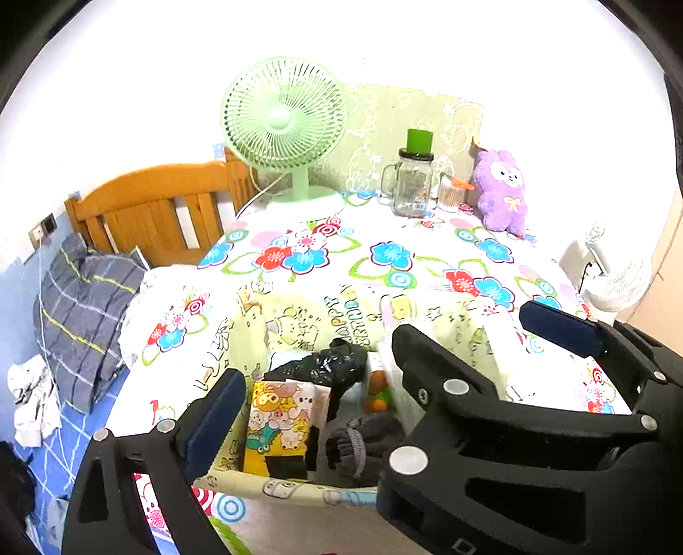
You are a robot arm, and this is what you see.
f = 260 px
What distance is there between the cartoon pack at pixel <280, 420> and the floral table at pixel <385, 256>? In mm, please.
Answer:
310
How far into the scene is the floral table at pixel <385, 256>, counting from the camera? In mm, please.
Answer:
413
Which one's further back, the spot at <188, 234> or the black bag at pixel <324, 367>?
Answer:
spot at <188, 234>
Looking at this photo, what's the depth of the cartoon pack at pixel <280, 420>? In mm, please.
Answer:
166
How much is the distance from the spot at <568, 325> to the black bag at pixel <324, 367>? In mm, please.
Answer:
175
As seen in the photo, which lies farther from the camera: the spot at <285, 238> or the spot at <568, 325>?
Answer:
spot at <285, 238>
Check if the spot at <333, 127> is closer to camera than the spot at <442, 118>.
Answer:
yep
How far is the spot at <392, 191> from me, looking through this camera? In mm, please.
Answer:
565
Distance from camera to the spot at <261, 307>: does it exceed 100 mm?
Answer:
yep
